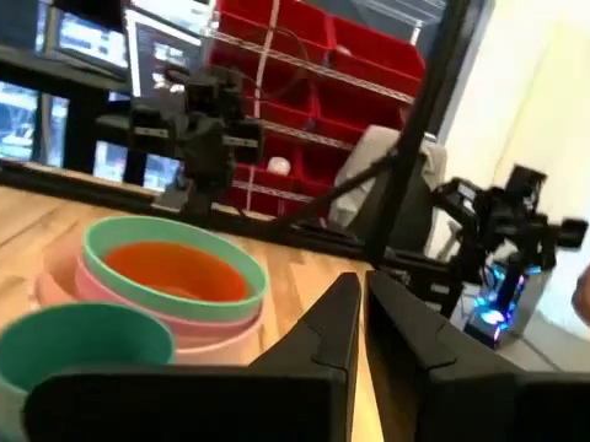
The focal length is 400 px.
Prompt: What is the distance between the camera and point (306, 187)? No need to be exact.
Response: approx. 233cm

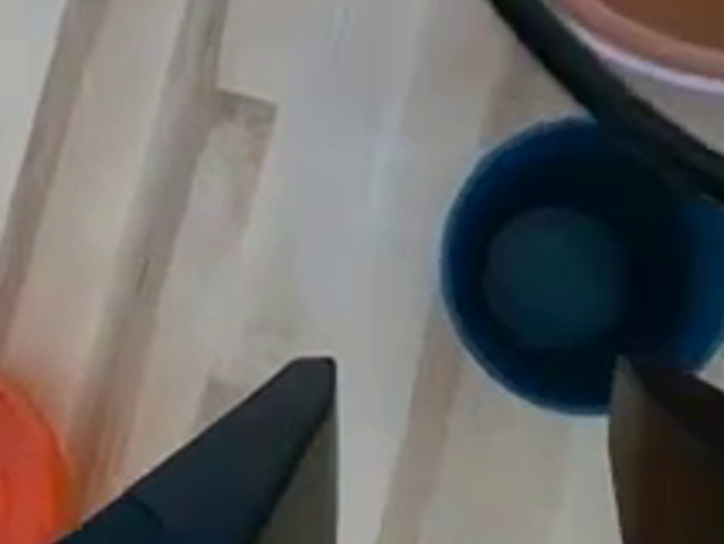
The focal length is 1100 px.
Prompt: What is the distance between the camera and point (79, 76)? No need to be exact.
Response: approx. 41cm

